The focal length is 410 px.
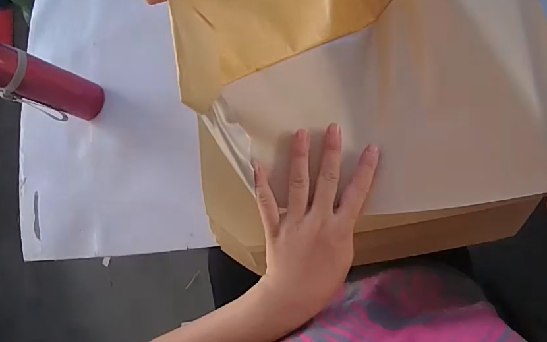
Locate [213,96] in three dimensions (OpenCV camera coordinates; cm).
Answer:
(-5.2, -6.5, 34.5)

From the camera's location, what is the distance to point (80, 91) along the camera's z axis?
624mm

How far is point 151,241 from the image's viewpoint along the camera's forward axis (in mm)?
593

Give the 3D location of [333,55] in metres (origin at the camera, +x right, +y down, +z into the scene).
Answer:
(0.059, -0.116, 0.392)

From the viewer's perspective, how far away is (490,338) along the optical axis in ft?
0.907

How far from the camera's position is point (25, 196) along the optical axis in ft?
2.309

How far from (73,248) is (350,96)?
542 millimetres

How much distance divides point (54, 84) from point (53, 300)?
138.3 centimetres

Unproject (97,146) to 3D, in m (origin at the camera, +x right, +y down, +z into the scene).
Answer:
(-0.303, -0.038, 0.649)

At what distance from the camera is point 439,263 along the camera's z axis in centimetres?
51.9

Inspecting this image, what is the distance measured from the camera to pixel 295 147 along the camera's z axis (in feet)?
1.161

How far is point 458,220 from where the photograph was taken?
1.325 feet

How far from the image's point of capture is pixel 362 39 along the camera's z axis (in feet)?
1.311

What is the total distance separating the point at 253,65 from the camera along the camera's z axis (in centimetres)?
36.7
